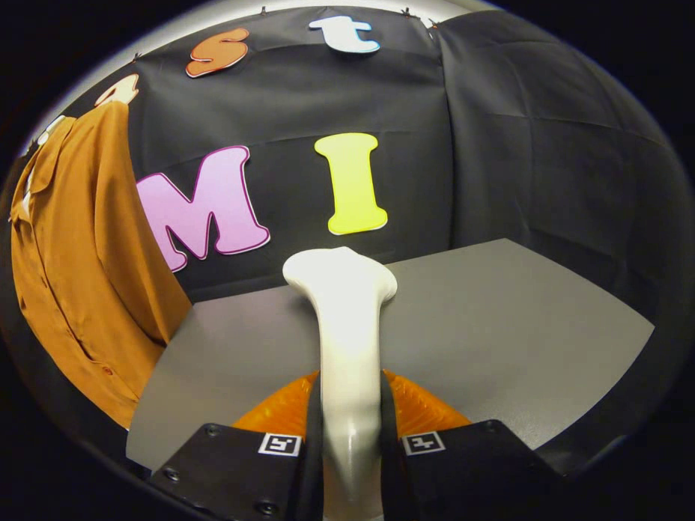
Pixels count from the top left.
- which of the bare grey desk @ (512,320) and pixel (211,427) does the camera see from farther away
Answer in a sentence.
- Comparing the bare grey desk @ (512,320) with pixel (211,427), the object at greater depth is the bare grey desk @ (512,320).
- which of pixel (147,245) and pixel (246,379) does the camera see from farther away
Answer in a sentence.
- Comparing pixel (147,245) with pixel (246,379), the object at greater depth is pixel (147,245).
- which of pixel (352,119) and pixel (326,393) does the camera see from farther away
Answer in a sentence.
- Comparing pixel (352,119) with pixel (326,393), the object at greater depth is pixel (352,119).
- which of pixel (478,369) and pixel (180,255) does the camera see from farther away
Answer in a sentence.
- Comparing pixel (478,369) with pixel (180,255), the object at greater depth is pixel (180,255).
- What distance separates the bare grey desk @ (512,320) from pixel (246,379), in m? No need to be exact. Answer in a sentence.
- The distance of the bare grey desk @ (512,320) from pixel (246,379) is about 0.25 meters.
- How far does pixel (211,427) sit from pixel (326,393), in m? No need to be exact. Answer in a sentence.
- A string stretched from pixel (326,393) to pixel (211,427) would measure 0.06 meters.
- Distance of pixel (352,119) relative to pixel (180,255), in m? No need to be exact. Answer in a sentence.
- Pixel (180,255) and pixel (352,119) are 0.64 meters apart.
